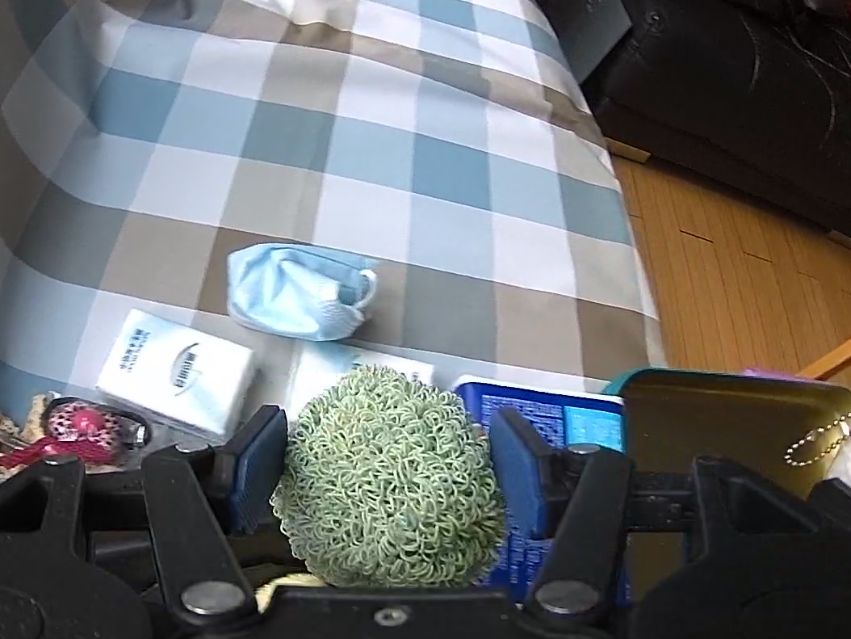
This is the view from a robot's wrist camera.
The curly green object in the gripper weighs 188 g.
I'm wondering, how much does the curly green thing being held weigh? 188 g
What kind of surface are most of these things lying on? A checkered cloth
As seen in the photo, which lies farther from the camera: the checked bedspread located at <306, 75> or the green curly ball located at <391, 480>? It would be the checked bedspread.
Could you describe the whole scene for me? A black gripper with blue pads holds a curly-textured green object in front of a cloth checked in blue, white and brown. A crumpled light blue face mask, white packs, a blue package and an open container with a gold-coloured inside are nearby. Wooden flooring and a piece of dark furniture show at the upper right.
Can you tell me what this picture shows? A black gripper is holding a fuzzy green object above a checked cloth with assorted small items on it.
